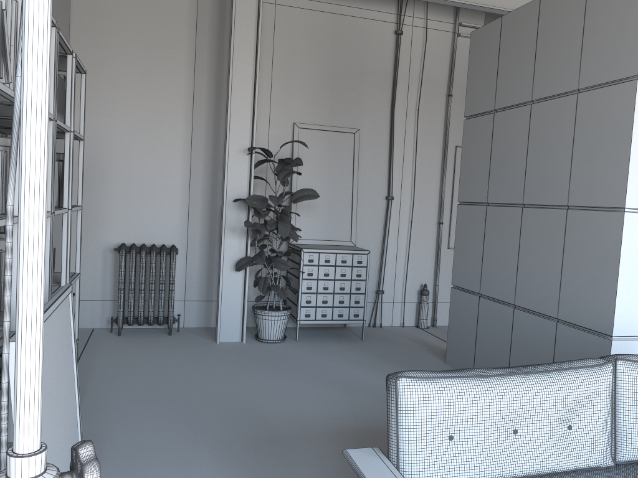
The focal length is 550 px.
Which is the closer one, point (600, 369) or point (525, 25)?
point (600, 369)

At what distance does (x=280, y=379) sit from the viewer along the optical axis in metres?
4.73

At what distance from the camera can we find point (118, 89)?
595cm

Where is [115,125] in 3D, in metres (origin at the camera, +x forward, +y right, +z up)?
(5.97, -2.20, 1.23)

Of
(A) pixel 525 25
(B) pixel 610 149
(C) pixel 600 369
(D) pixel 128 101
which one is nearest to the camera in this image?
(C) pixel 600 369

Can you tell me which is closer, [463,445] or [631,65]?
[463,445]

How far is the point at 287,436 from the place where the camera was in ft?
11.9

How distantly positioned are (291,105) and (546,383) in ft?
16.2

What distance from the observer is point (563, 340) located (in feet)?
12.9

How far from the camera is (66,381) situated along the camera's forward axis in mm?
2179

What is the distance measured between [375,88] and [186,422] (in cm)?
458

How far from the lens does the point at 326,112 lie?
6.60 metres

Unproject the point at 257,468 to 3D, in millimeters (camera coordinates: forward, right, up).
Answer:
(3158, -351, -1316)

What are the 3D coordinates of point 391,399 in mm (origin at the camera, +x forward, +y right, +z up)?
(2089, 274, -607)

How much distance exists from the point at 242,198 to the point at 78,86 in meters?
2.14

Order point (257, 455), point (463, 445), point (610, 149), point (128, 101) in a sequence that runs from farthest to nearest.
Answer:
point (128, 101) > point (610, 149) > point (257, 455) > point (463, 445)

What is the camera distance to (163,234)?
6204mm

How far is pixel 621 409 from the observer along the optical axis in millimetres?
2367

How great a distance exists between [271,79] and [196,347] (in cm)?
313

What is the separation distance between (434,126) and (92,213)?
166 inches

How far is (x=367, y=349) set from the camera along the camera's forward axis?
588 centimetres

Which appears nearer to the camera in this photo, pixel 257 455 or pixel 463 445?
pixel 463 445

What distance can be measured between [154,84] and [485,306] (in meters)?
4.16
